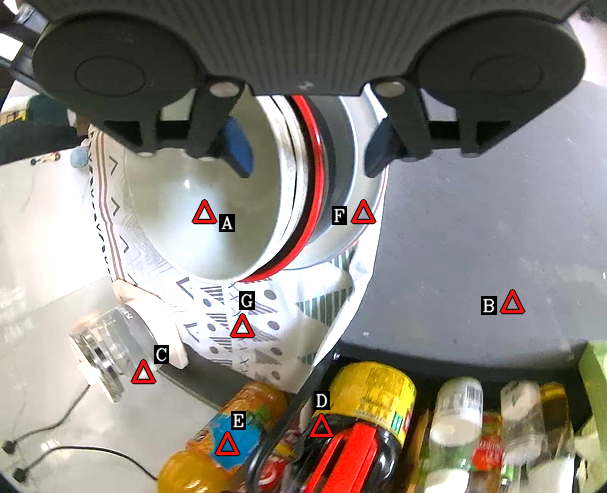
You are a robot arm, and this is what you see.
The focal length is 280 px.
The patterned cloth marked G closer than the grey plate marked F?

Nope.

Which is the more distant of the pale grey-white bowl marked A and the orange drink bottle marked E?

The orange drink bottle.

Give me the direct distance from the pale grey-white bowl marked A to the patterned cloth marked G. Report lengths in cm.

Around 22.7 cm.

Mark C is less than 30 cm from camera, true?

Nope.

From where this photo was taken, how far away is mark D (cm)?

Around 22.1 cm.

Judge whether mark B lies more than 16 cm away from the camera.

Yep.

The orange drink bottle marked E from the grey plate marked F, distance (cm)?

Around 34.1 cm.

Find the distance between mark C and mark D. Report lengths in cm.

Around 37.4 cm.

